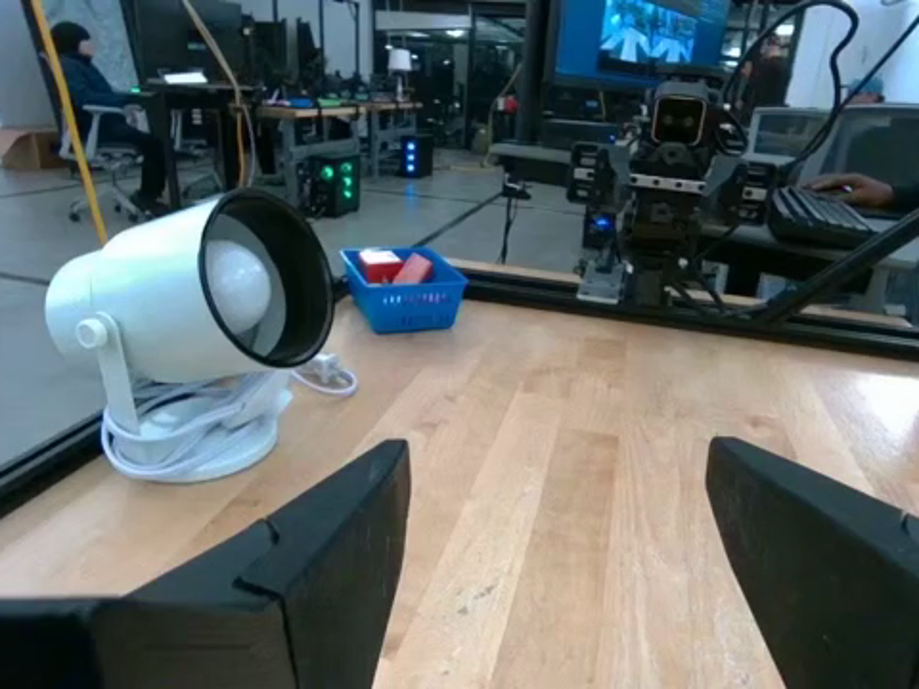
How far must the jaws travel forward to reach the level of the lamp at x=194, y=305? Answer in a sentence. The forward offset of the lamp at x=194, y=305 from the gripper's fingertips along the gripper's axis is 219 mm.
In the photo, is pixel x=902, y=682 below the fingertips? Yes.
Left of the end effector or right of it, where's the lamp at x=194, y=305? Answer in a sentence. To grasp the lamp at x=194, y=305, the jaws have to slide left.
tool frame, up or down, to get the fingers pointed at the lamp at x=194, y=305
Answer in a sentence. In the gripper's own frame, pointing straight at the lamp at x=194, y=305 requires the gripper to move down.
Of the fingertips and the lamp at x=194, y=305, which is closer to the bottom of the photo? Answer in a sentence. The fingertips are nearer the bottom of the photo than the lamp at x=194, y=305.
